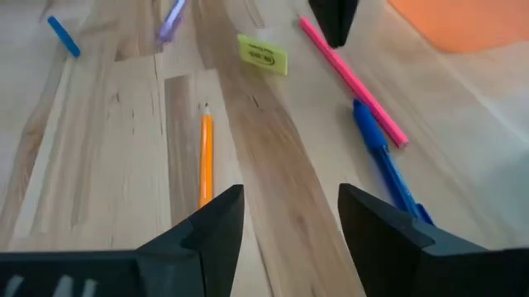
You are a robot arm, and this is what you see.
If this photo were mirrored horizontally, on which side of the orange pencil @ (207, 135) would the gripper appear, left or right? -> left
Suppose a calibration error shifted a marker from the yellow-green eraser to the pink pencil @ (388, 124). In which direction is the shift, right or left? -> right
Were the wrist camera rolled upside down about its lens axis, would the pink pencil @ (388, 124) show up to the left or right of the orange pencil @ (207, 135)? -> left
If objects in the photo were listed from top to bottom, which of the yellow-green eraser or the orange pencil @ (207, 135) would come later? -> the orange pencil
